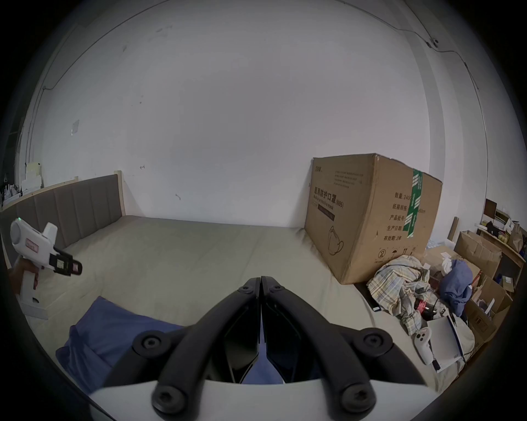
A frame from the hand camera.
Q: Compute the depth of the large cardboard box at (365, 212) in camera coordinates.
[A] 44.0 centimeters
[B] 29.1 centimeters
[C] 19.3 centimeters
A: [A] 44.0 centimeters
